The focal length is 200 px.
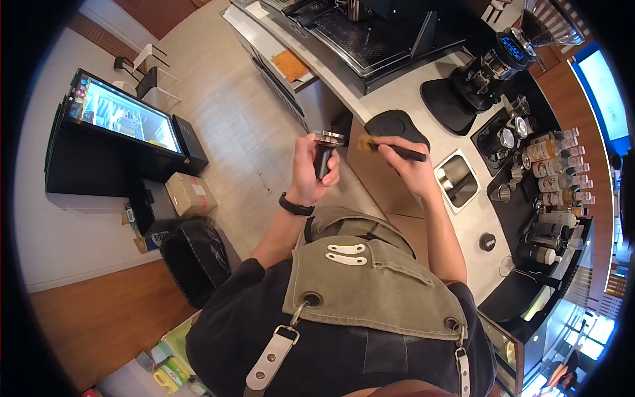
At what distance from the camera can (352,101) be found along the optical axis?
60.0 cm

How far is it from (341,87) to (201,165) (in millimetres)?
1452

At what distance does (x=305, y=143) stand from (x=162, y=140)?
168.7 centimetres

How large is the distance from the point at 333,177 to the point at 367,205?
1.127 m

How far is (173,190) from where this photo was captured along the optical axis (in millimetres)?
1150

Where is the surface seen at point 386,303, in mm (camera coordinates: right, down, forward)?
(72, 122, 211)

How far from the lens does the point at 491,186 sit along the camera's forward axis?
56.0cm

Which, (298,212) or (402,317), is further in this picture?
(298,212)

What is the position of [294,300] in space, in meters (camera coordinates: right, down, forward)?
(-0.034, 0.109, 0.200)

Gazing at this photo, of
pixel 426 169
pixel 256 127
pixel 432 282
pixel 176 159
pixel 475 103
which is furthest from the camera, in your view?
pixel 256 127

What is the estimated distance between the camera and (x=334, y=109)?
116.1 centimetres

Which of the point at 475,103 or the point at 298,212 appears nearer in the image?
the point at 298,212

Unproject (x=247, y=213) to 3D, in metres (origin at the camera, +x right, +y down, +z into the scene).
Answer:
(-0.617, 0.105, 1.516)

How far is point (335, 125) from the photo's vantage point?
4.027ft

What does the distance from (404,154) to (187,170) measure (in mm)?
1617

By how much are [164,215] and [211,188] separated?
49.0 cm

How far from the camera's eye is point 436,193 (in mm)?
348

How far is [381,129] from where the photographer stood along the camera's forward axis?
591 mm

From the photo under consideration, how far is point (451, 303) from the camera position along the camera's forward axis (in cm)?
23.1

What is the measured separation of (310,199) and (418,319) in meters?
0.269

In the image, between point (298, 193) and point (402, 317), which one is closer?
point (402, 317)

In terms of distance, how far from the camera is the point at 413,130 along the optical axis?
584 millimetres

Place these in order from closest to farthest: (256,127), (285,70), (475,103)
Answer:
(475,103)
(285,70)
(256,127)
